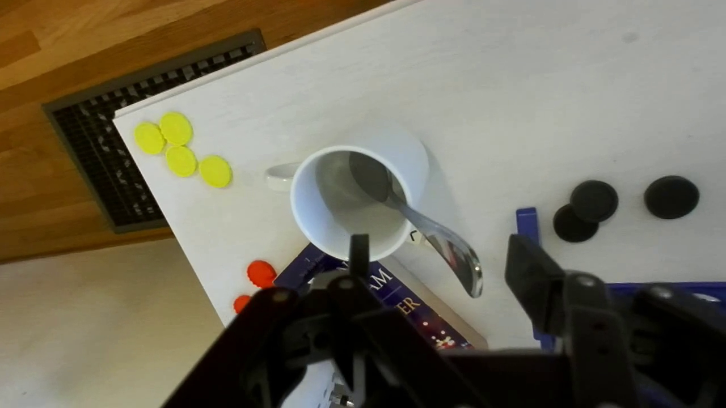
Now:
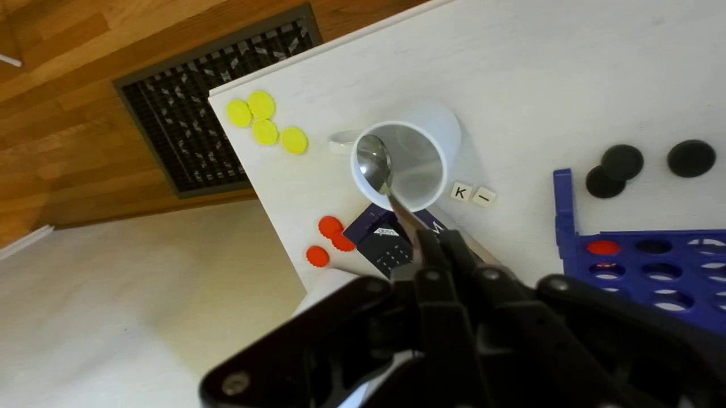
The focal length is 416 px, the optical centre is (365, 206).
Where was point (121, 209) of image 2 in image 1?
[49, 245]
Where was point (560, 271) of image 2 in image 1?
[527, 325]
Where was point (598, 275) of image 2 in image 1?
hidden
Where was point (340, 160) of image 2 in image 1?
[270, 195]
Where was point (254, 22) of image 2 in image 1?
[200, 47]
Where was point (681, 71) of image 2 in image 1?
[658, 96]
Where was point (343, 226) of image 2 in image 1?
[276, 273]
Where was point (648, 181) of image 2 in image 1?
[623, 223]
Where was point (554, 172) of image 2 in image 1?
[518, 211]
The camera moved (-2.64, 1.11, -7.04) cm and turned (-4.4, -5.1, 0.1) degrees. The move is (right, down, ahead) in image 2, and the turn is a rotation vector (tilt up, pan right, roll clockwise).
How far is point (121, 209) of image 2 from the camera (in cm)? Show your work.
Match in image 1: (49, 245)
Lens distortion: small
With the camera's turn undone = (49, 245) rotated by (4.4, 5.1, -0.1) degrees = (105, 212)
Parallax in x = 105 - 121 = -16 px
Pixels from centre = 105 - 365 = -260 px
Depth = (focal length * move right - pixels from centre * move ahead) / parallax = (416 * (-2.64) - (-260) * (-7.04)) / (-16) = (-1098.24 - 1830.4) / (-16) = -2928.64 / (-16) = 183.0 cm
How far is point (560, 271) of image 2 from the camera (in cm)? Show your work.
Match in image 1: (527, 325)
Lens distortion: small
With the camera's turn undone = (527, 325) rotated by (4.4, 5.1, -0.1) degrees = (568, 295)
Parallax in y = 295 - 271 = 24 px
Pixels from centre = 295 - 206 = 89 px
Depth = (focal length * move down - pixels from centre * move ahead) / parallax = (416 * 1.11 - 89 * (-7.04)) / 24 = (461.76 - (-626.56)) / 24 = 1088.32 / 24 = 45.3 cm
